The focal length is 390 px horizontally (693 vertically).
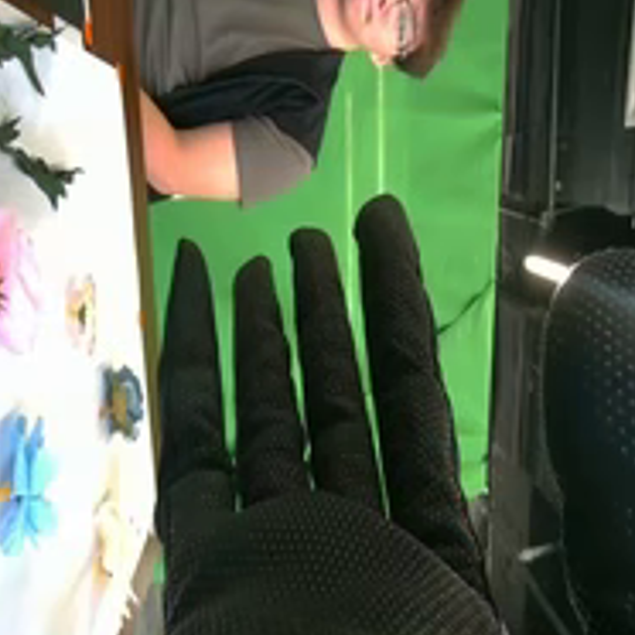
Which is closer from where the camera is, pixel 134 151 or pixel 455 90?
pixel 134 151

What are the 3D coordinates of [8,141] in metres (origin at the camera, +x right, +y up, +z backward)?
(-0.187, 0.060, -0.231)

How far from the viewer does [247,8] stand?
831mm

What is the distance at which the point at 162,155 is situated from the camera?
77.5 cm

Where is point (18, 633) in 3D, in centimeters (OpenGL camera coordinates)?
(-18.3, -10.9, -23.0)

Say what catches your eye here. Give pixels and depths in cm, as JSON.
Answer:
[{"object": "blue flower", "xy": [25, 486], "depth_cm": 22.2}, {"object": "pink flower", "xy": [8, 278], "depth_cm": 21.0}]

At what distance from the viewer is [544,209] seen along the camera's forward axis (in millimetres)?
2570

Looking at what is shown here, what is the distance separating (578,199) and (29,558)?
2.761 meters

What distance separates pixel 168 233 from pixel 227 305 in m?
0.255

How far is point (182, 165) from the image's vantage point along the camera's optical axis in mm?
797

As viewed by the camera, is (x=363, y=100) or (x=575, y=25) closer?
(x=363, y=100)

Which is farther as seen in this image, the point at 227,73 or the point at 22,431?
the point at 227,73

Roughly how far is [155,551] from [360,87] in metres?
1.223

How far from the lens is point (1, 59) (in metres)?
0.230

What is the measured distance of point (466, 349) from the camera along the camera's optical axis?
5.132 feet

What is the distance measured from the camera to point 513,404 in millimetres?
2689

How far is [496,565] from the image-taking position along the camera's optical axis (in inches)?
121.60

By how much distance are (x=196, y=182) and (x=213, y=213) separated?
62.2cm
